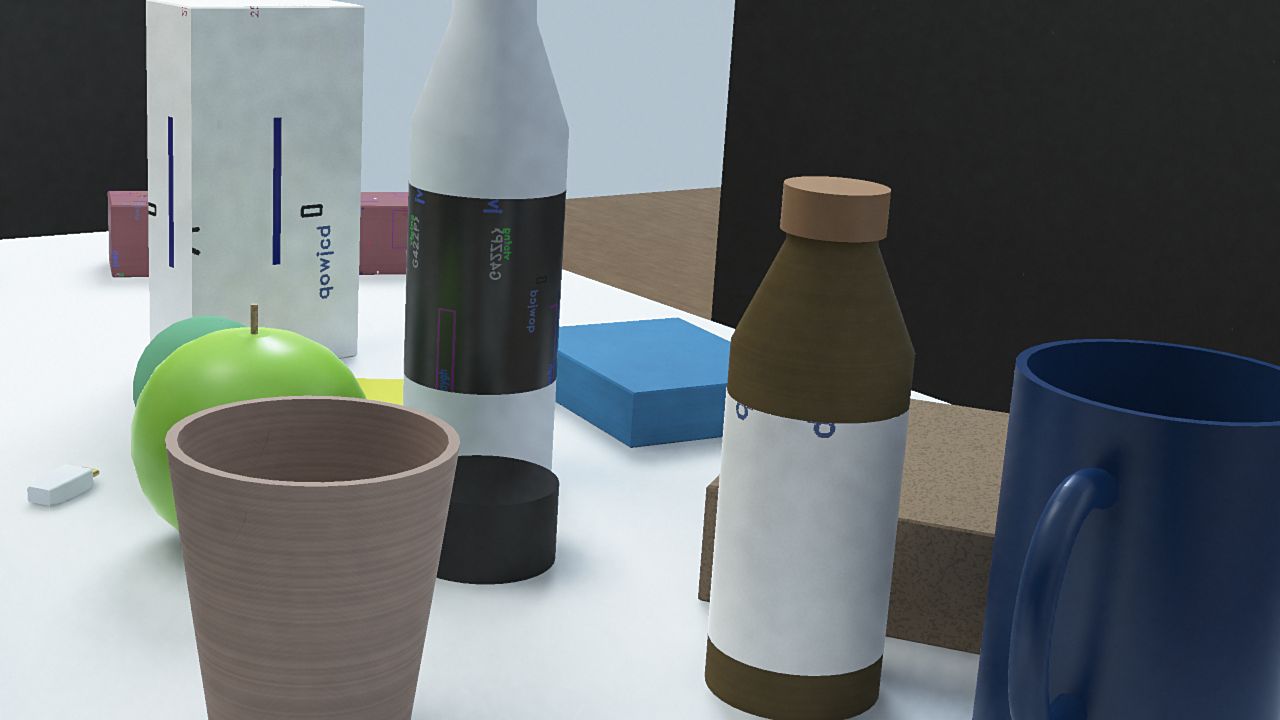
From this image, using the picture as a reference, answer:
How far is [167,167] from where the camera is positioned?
78.5cm

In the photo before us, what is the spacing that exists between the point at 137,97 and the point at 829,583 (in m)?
0.936

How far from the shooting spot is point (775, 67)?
1359 millimetres

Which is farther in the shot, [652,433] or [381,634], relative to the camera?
[652,433]

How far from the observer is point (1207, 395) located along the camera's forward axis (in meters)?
0.513

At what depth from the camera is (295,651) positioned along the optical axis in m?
0.447

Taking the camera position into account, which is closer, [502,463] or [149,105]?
[502,463]

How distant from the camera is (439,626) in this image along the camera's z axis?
56.1 centimetres

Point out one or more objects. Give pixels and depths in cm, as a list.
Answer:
- mug (1142,542): 44.9 cm
- cap (499,521): 59.0 cm

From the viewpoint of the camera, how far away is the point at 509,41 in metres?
0.647

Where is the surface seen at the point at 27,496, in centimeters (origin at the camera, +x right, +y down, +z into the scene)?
(-22.1, 4.9, 64.0)

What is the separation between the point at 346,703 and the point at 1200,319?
77.1 centimetres

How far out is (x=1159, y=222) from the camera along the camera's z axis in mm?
1107

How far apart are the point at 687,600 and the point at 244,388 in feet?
0.531

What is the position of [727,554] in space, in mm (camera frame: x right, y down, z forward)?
(25, 56, 513)

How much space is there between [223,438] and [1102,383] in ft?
0.825

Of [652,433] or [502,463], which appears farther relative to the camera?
[652,433]

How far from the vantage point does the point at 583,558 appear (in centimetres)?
62.4
